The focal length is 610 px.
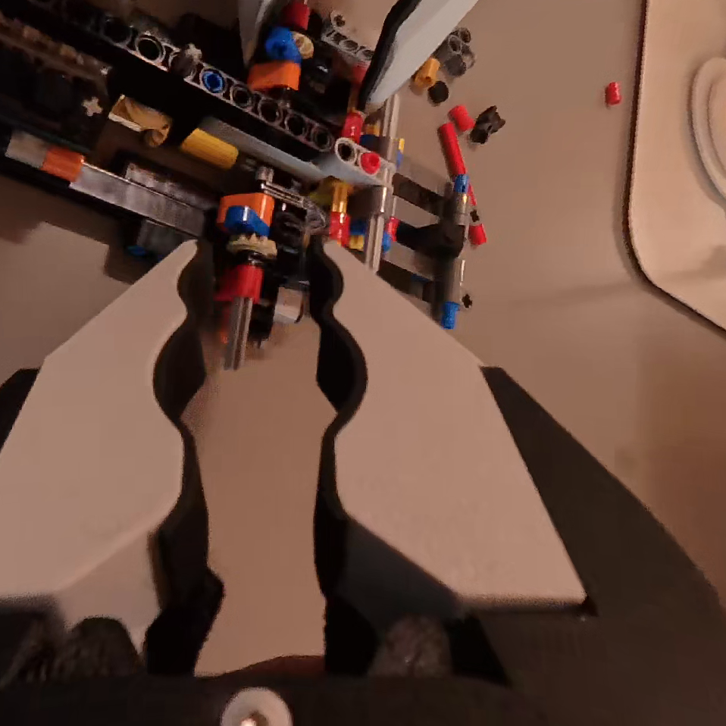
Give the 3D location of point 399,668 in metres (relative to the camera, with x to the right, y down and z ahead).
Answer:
(0.002, 0.028, 0.061)

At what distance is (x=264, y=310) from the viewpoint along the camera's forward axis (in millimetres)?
163

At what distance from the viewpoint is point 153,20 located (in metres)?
0.136

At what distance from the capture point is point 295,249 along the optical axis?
158 millimetres

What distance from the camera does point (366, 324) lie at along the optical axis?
0.105 metres

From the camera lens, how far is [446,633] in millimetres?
68

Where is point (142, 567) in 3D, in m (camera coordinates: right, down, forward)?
(-0.025, 0.022, 0.067)

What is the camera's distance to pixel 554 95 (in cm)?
28.2

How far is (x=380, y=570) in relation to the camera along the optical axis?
0.073 meters

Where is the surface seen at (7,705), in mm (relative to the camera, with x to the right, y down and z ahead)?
(-30, 28, 49)

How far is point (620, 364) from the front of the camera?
30.4 centimetres

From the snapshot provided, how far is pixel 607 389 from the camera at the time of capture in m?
0.296
